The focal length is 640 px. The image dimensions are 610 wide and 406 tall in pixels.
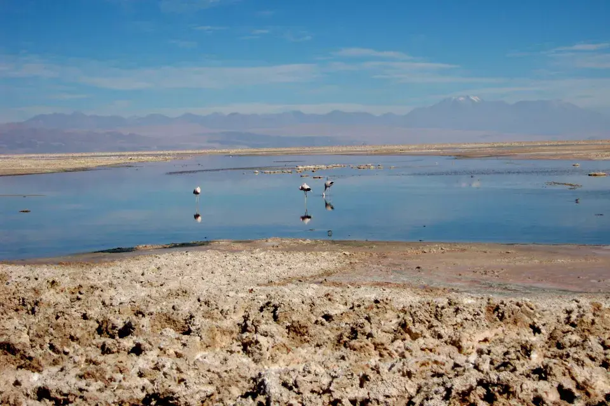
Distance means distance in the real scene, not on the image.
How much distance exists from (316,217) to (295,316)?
53.5 feet

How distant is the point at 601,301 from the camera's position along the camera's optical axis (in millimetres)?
9164

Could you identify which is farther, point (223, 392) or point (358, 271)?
point (358, 271)

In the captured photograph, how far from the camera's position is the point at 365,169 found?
53500 millimetres

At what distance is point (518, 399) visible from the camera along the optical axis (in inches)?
213

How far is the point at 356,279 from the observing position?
12.5 metres

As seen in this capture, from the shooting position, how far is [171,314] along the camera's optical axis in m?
7.73

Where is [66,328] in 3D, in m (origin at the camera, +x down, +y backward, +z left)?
(1.51, -7.61, 2.86)

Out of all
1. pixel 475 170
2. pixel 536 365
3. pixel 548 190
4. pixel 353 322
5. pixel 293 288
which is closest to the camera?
pixel 536 365

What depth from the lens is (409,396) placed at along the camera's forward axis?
577cm

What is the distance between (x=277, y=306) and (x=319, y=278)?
4.81 m

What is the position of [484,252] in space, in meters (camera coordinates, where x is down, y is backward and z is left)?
(1.18, -15.30, -4.32)

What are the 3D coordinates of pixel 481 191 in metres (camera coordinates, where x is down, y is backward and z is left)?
(-0.55, -31.56, -8.75)

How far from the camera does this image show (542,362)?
5.91 meters

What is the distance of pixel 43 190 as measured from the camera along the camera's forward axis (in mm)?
39625

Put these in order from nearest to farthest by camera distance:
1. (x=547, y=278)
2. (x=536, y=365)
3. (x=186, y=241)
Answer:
1. (x=536, y=365)
2. (x=547, y=278)
3. (x=186, y=241)

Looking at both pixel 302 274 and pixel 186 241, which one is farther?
pixel 186 241

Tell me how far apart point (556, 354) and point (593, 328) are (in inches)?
38.3

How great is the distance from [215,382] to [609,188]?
29.6 meters

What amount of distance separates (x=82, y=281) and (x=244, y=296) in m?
3.04

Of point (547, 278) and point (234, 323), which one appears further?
point (547, 278)

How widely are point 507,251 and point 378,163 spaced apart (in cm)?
4797

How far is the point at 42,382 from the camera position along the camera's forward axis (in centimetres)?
656
